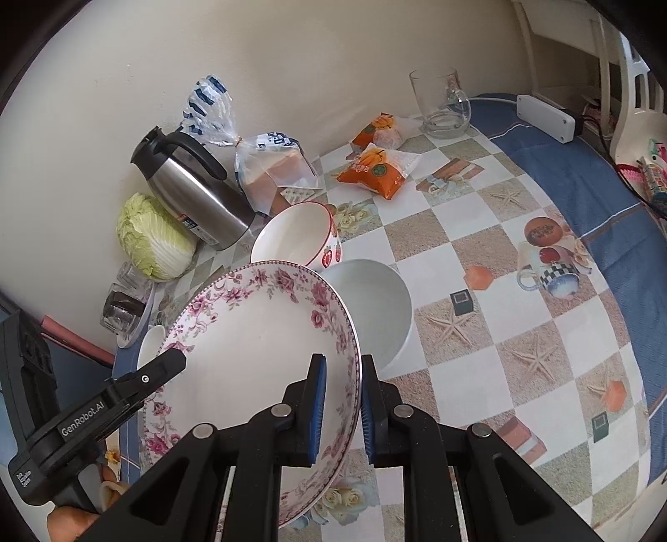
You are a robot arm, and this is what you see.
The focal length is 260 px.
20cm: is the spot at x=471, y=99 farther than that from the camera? Yep.
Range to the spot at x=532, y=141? Looks like 25.8cm.
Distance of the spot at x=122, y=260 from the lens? That's 60.1cm.
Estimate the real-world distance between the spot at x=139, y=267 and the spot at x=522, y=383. It's about 65.0cm.
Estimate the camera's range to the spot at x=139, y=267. It's 42.6cm away.
